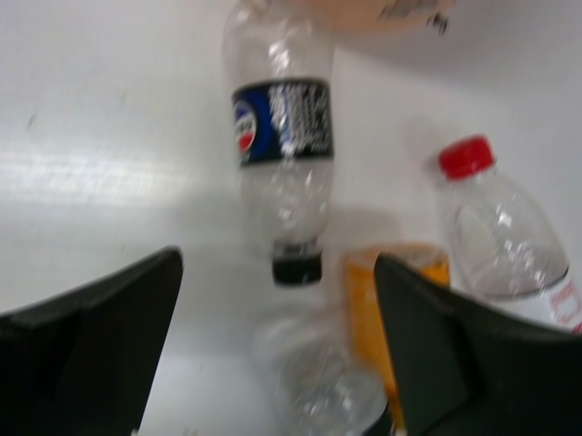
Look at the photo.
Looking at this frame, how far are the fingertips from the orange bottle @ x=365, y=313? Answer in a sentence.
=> Measured at the fingertips, my distance to the orange bottle @ x=365, y=313 is 0.088 m.
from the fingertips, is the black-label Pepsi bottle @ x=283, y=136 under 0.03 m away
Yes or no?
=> No
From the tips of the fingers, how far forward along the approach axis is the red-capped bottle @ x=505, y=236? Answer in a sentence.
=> Counting only the direction the gripper points, the red-capped bottle @ x=505, y=236 is ahead of the jaw tips by 0.057 m.
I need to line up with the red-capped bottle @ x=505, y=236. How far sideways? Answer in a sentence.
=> The sideways correction needed to align the end effector with the red-capped bottle @ x=505, y=236 is 0.144 m to the right.
